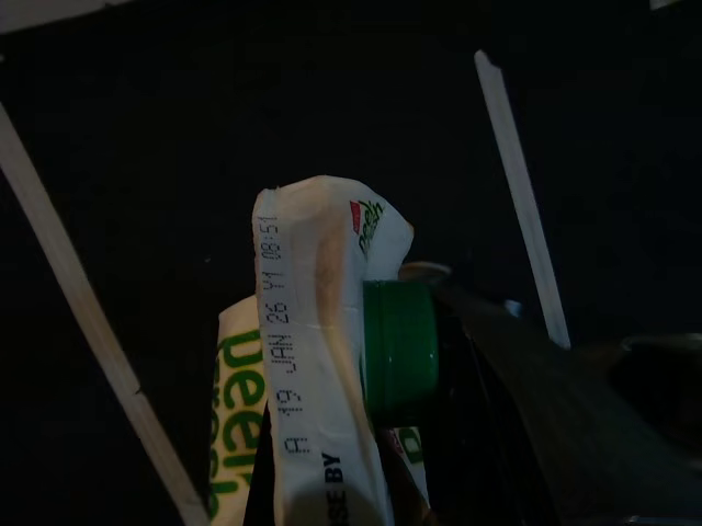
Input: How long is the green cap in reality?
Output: approximately 2.6 centimeters
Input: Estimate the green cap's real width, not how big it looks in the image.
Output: approximately 1.3 centimeters
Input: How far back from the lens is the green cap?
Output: approximately 8.2 centimeters
